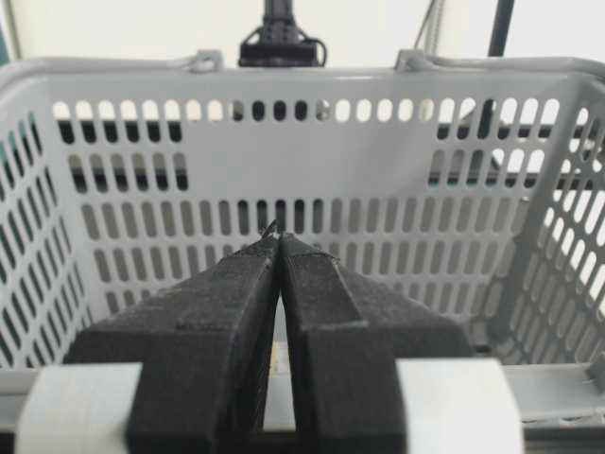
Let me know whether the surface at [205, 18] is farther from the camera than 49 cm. yes
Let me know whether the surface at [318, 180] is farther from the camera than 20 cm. yes
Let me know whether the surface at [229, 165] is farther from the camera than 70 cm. no
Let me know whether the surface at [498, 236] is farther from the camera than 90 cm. no
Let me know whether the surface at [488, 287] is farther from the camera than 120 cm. no
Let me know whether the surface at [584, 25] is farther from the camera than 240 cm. no
